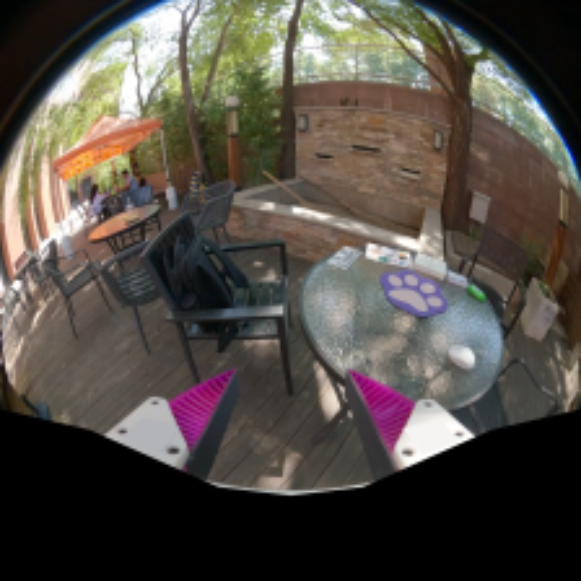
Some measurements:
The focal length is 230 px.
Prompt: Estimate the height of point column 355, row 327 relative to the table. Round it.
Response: 0 centimeters.

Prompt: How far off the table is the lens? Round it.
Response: 46 centimeters.

